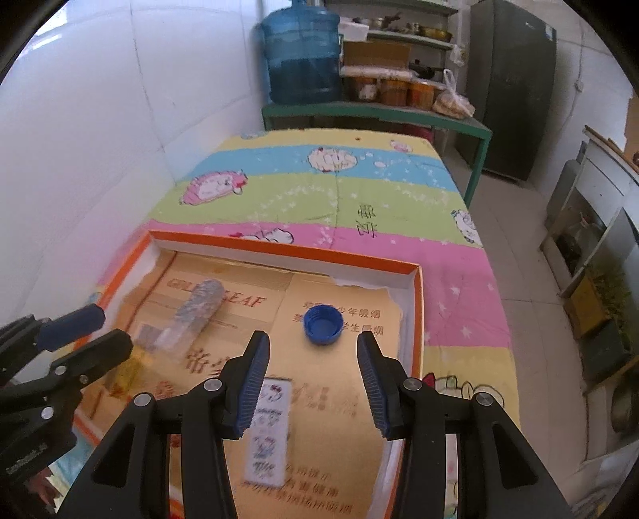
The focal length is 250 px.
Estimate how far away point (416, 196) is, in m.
0.316
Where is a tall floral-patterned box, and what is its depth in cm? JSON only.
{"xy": [269, 432], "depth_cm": 13.3}
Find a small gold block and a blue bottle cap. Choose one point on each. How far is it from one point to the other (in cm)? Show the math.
Small gold block: pixel (126, 373), depth ≈ 16.4 cm
Blue bottle cap: pixel (323, 323), depth ≈ 19.0 cm
Gap in the image plane ≈ 18.7 cm
Depth gap = 19.0 - 16.4 = 2.6 cm
Total distance = sqrt(gap in the image plane^2 + depth gap^2) = sqrt(18.7^2 + 2.6^2) = 18.9 cm
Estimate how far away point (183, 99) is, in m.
0.355
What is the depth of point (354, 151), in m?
0.420
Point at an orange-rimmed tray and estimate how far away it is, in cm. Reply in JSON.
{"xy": [417, 319], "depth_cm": 16.8}
